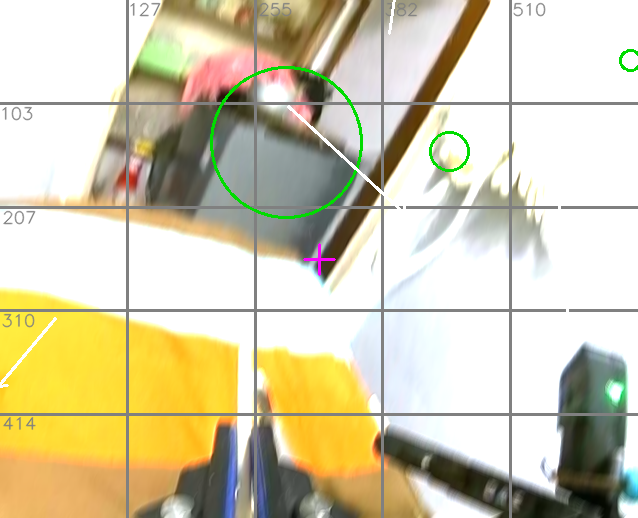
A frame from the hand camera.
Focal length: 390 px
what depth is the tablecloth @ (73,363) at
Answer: Approximately 0.8 ft.
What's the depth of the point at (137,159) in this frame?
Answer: It's roughly 5.1 ft from the lens.
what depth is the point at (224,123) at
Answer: About 3.7 ft.
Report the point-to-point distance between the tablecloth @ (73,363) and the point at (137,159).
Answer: Straight line: 5.1 ft.
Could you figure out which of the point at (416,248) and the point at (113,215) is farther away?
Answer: It would be the point at (416,248).
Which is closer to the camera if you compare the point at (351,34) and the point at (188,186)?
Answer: The point at (188,186), by the look of it.
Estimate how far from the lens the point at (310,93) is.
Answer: It's about 5.6 ft away.
